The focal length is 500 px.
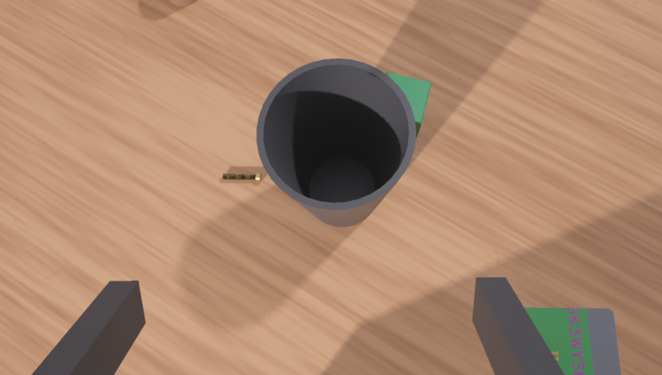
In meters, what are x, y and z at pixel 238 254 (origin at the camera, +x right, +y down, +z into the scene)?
(-0.057, 0.041, 0.310)

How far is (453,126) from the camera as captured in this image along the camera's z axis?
0.322 m

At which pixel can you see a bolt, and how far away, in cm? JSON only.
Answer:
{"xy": [243, 176], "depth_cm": 31.6}

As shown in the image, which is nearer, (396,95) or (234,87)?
(396,95)

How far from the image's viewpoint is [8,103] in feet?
1.119

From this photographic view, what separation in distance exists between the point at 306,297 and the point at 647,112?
244 millimetres

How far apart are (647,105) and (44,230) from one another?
0.392 meters

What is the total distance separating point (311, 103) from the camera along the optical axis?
0.245m

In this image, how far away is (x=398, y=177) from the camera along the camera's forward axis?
0.205 metres

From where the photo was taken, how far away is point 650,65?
326 mm

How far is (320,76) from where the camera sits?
0.226 meters

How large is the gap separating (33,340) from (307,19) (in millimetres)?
268

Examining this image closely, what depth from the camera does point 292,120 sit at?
0.245 m

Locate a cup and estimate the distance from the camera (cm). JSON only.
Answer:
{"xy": [336, 138], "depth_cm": 29.1}

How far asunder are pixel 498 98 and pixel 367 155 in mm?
99

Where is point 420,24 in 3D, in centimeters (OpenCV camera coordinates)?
(6.1, -11.0, 34.0)

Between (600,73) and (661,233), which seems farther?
(600,73)

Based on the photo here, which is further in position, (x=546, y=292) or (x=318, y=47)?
(x=318, y=47)

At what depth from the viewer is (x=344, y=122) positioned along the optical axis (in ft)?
0.888
